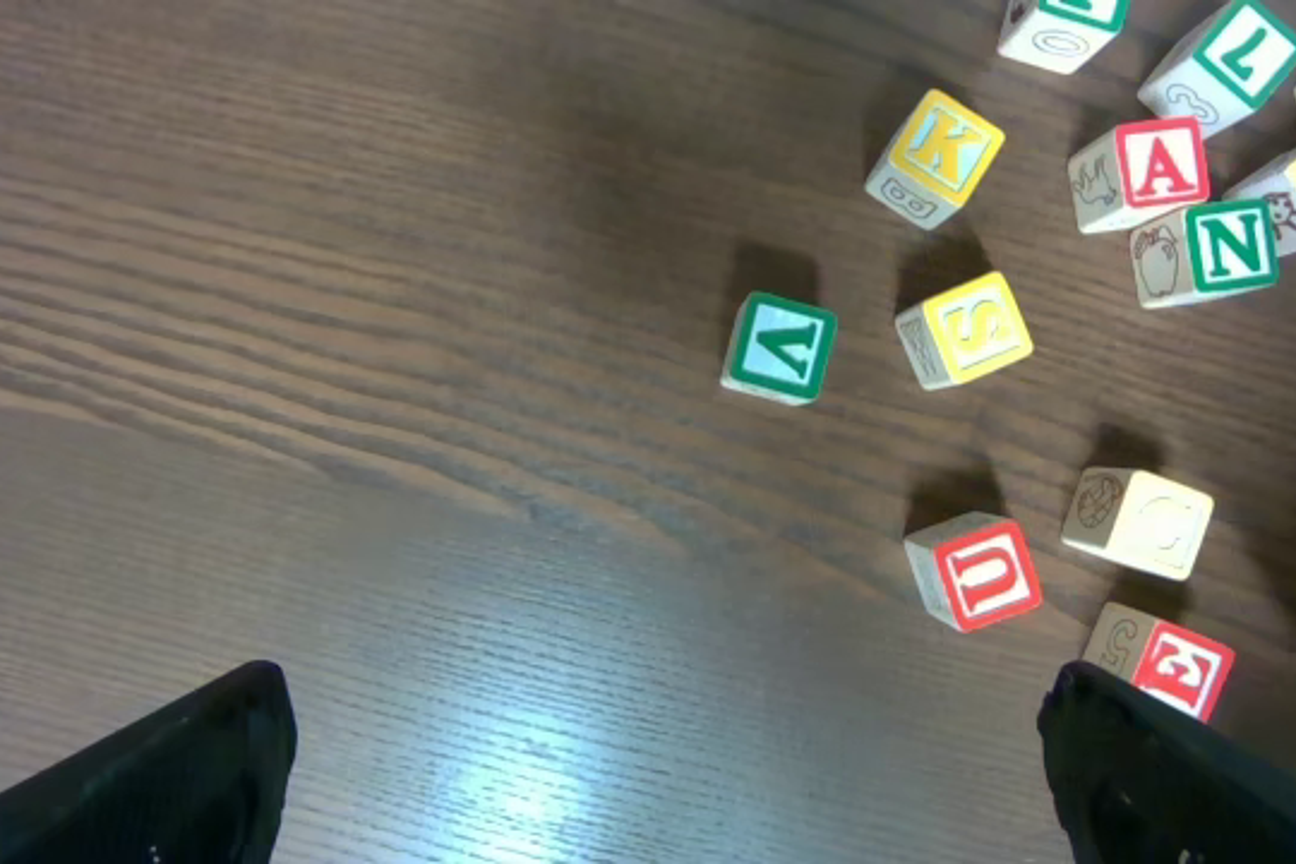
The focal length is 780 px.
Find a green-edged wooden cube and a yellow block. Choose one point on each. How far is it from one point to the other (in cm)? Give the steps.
Green-edged wooden cube: pixel (786, 332), depth ≈ 25.7 cm
Yellow block: pixel (946, 147), depth ≈ 26.0 cm
Gap in the image plane ≈ 8.3 cm
Depth gap = 26.0 - 25.7 = 0.3 cm
Straight-line distance = √(gap in the image plane² + depth gap²) = √(8.3² + 0.3²) = 8.3 cm
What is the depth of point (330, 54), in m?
0.287
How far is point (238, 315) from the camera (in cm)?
28.4
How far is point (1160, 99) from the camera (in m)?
0.282
